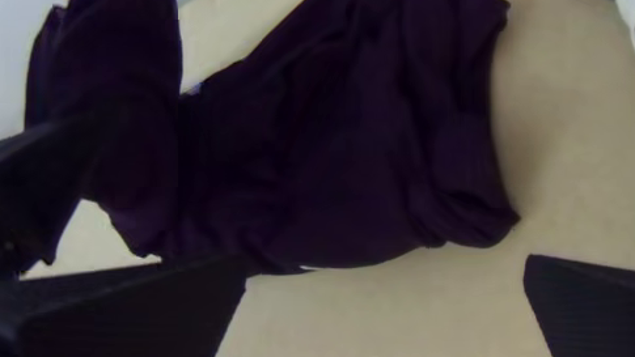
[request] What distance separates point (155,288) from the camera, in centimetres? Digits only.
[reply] 7.4
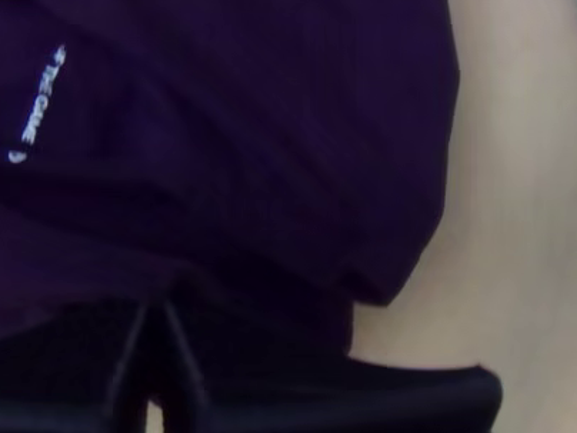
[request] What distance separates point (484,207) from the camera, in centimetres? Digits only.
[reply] 23.8
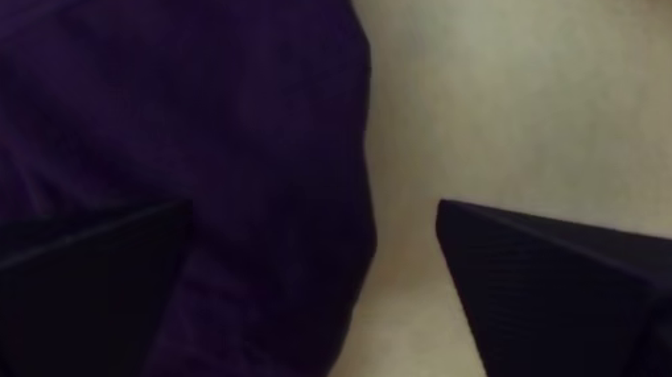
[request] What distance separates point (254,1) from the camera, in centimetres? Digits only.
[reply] 15.7
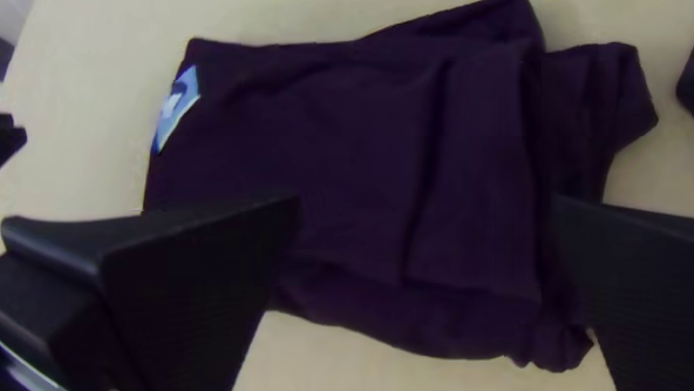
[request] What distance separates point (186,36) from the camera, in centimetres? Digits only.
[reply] 35.0
